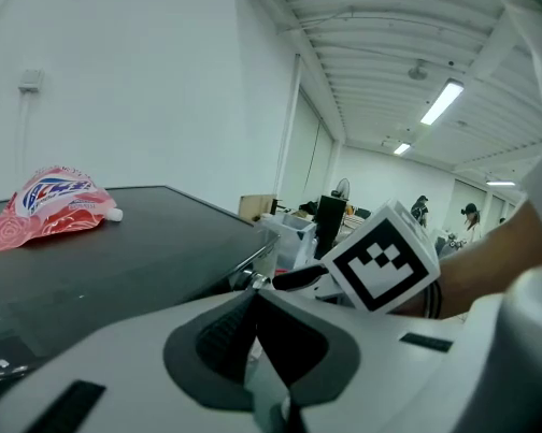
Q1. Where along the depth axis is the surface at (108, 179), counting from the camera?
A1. 49.0 centimeters

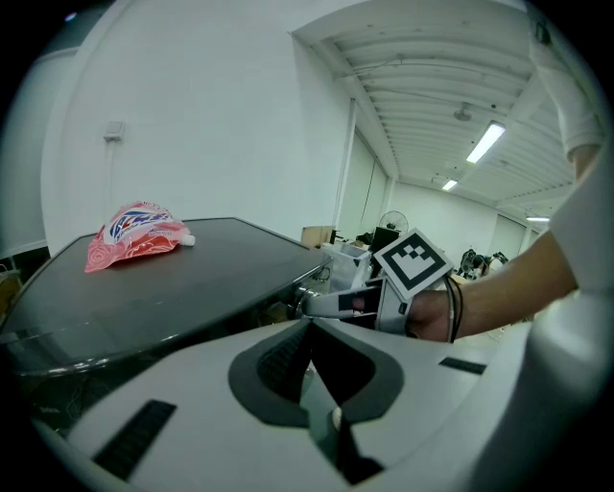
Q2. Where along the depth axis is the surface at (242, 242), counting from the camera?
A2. 30.7 centimeters

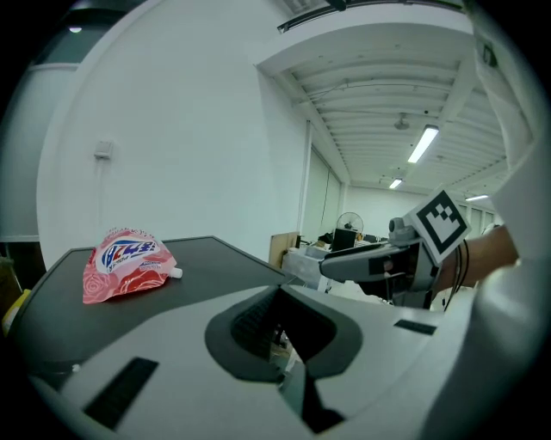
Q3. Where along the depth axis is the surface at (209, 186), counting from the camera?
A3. 77.8 centimeters

